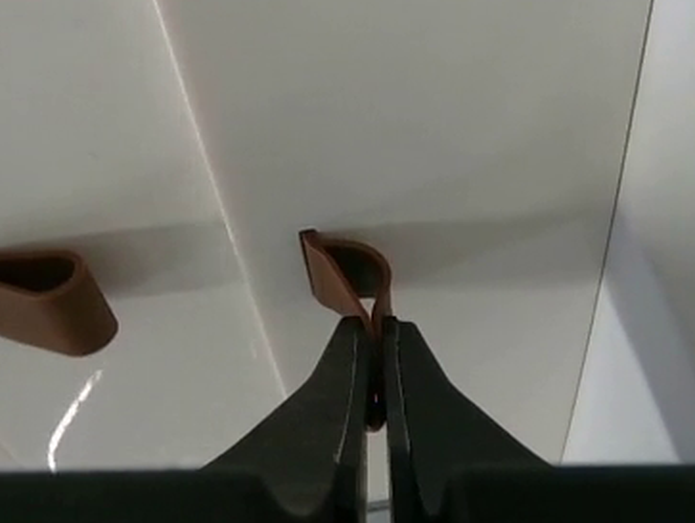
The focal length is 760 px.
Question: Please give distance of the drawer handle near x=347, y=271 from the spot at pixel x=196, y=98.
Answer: 1.9 inches

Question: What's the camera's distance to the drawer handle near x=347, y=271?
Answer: 6.2 inches

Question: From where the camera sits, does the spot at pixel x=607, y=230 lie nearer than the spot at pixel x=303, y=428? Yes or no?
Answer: no

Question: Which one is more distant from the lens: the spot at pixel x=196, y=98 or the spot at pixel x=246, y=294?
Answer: the spot at pixel x=246, y=294

